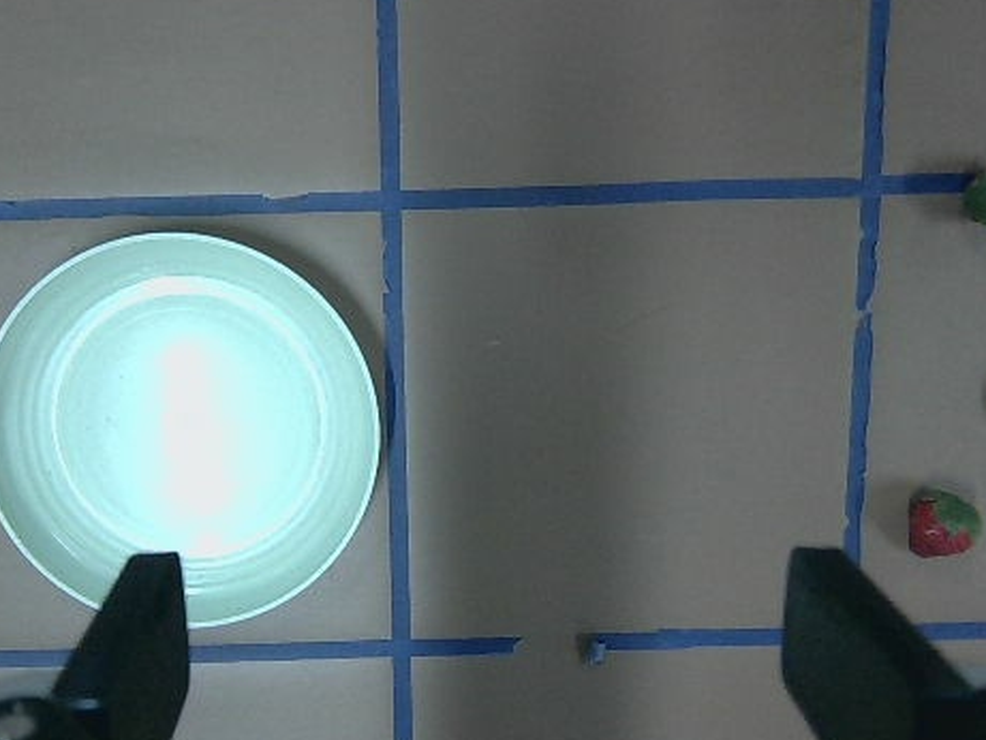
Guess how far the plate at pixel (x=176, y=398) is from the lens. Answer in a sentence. From the lens, the plate at pixel (x=176, y=398) is about 501mm away.
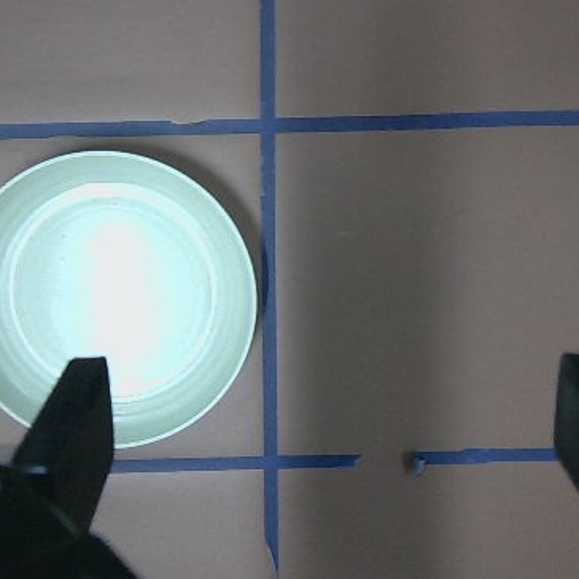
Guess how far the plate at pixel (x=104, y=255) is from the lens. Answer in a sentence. From the lens, the plate at pixel (x=104, y=255) is about 499mm away.
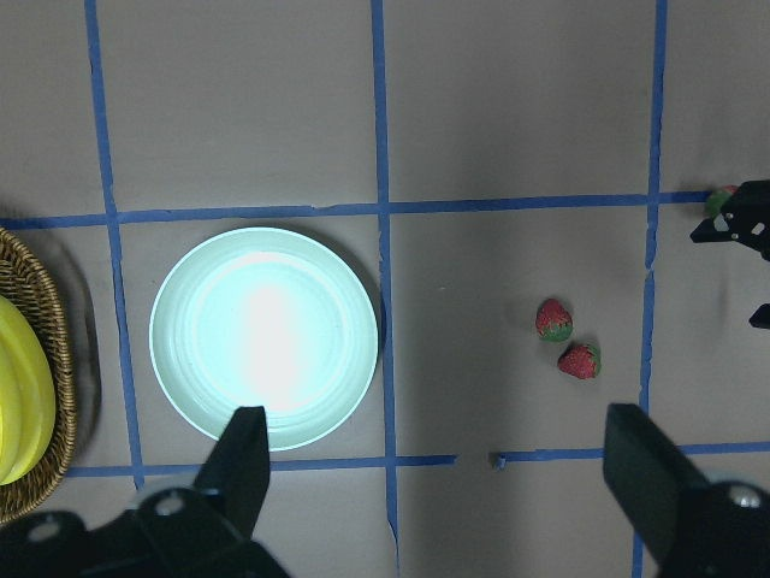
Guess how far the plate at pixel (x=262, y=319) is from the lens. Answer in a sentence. From the lens, the plate at pixel (x=262, y=319) is about 498mm away.
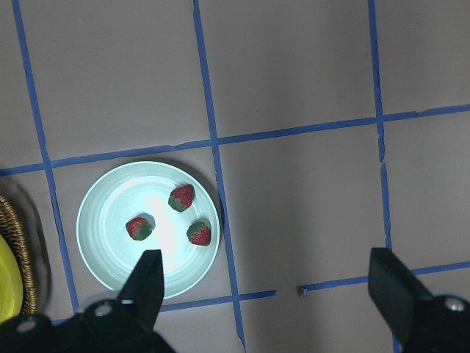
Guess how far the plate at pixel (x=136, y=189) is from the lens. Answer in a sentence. From the lens, the plate at pixel (x=136, y=189) is about 483mm away.
